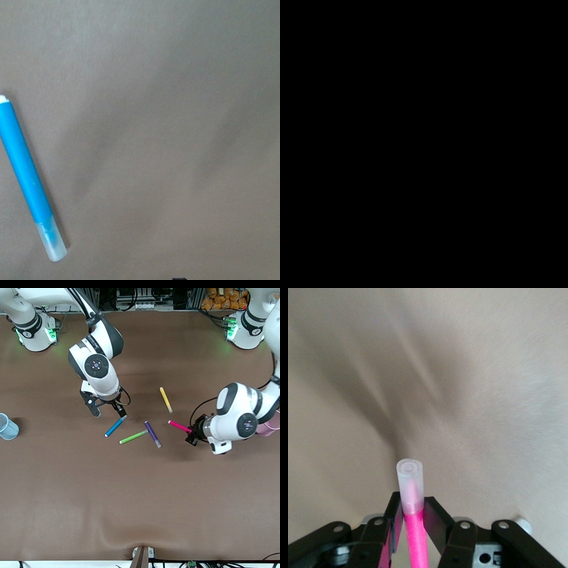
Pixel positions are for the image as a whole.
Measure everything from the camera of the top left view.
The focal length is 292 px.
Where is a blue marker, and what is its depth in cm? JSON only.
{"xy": [26, 177], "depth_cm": 21.1}
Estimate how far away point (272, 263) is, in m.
0.260
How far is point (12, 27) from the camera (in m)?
0.204
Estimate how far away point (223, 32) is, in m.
0.216
